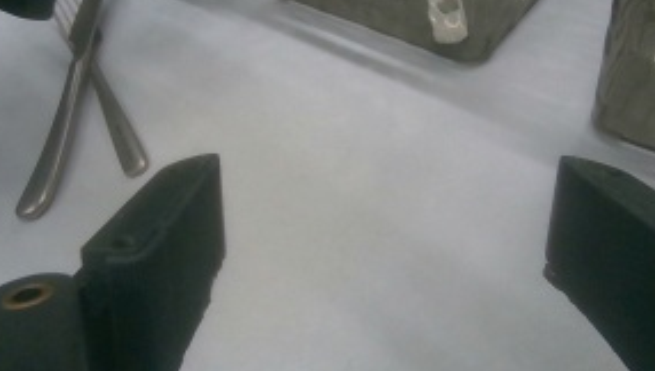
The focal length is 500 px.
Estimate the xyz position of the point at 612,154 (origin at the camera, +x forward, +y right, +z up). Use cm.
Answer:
(19.1, 11.2, 1.2)

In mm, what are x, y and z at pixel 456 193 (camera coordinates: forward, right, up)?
(199, 52, -3)

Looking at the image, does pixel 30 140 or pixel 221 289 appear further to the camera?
pixel 30 140

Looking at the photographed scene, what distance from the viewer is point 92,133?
280 mm

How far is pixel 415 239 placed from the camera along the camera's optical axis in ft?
0.633

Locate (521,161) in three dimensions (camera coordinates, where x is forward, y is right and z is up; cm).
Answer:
(20.0, 7.9, 1.0)

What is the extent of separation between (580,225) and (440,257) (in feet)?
0.348

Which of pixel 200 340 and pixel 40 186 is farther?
pixel 40 186

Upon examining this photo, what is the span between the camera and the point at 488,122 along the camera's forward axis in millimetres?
214

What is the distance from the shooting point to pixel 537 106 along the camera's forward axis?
0.698ft

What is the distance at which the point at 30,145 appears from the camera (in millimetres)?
288

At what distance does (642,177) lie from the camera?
0.183 m

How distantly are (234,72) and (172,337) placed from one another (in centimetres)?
22.3

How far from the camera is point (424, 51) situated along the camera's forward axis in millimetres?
249

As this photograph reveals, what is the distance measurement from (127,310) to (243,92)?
0.211 m

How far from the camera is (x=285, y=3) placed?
0.996 ft

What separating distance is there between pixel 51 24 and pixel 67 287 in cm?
36.5

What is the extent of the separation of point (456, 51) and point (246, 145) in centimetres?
11.1

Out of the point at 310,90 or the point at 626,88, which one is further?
the point at 310,90

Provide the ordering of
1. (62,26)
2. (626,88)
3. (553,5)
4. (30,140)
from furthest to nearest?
(62,26)
(30,140)
(553,5)
(626,88)

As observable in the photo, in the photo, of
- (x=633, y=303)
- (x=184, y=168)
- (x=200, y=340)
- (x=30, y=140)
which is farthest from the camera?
(x=30, y=140)

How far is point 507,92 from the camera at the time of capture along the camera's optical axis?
0.221m

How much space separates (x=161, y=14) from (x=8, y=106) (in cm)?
11.2
